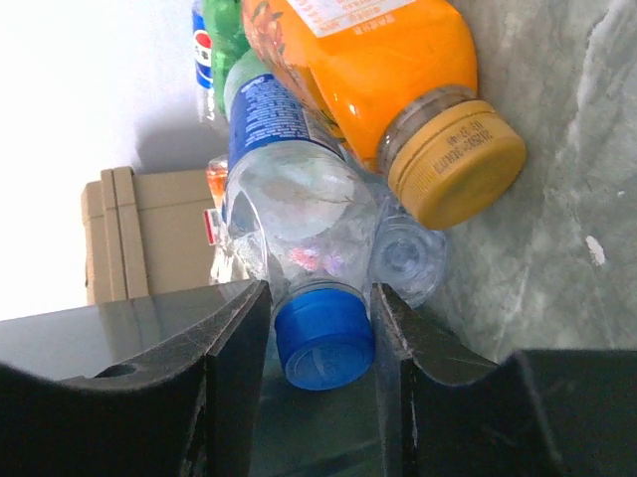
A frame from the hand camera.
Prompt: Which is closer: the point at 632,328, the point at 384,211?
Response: point at 632,328

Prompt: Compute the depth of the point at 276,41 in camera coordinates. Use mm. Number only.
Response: 150

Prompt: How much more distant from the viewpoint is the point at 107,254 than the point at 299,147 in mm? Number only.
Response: 320

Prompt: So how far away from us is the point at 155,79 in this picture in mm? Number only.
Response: 515

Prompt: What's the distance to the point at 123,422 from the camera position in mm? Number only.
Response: 46

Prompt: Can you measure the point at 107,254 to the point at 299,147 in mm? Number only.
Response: 393

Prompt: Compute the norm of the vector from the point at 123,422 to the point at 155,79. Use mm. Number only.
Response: 541

